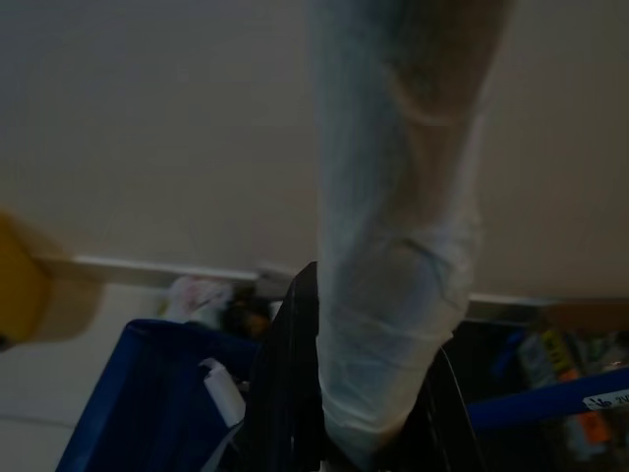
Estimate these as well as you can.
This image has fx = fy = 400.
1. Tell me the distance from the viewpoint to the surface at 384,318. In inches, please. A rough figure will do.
2 in
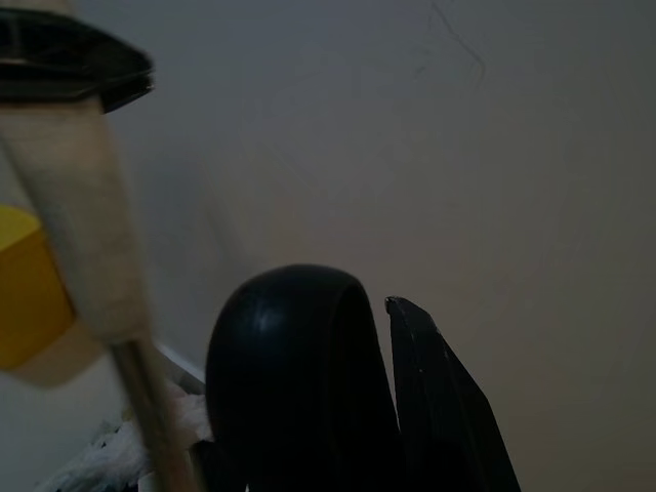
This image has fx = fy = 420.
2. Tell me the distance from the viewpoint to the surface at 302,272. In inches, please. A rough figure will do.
3 in
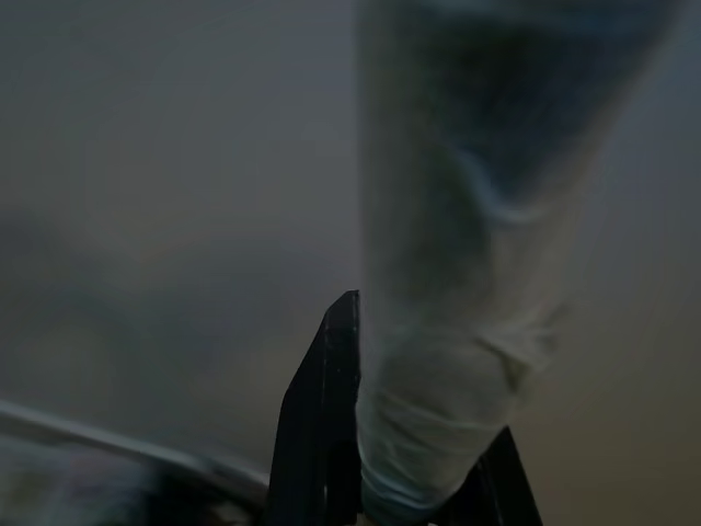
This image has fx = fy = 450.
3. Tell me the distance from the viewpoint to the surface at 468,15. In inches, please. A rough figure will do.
4 in
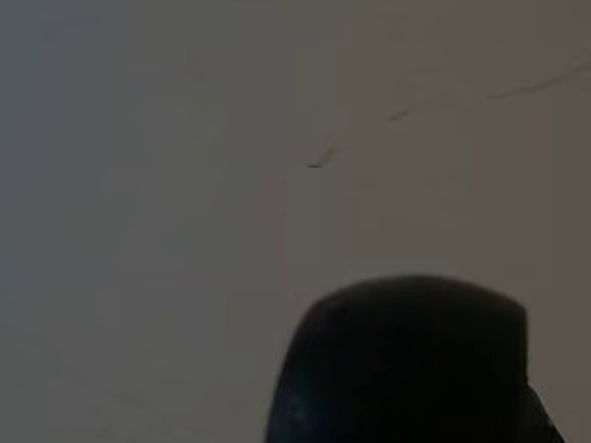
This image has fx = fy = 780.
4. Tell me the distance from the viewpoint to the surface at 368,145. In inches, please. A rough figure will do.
9 in
